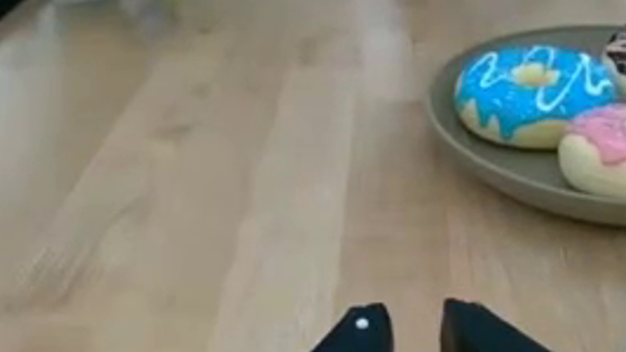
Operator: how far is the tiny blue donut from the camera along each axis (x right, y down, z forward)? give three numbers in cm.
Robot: (10.1, -5.3, 39.6)
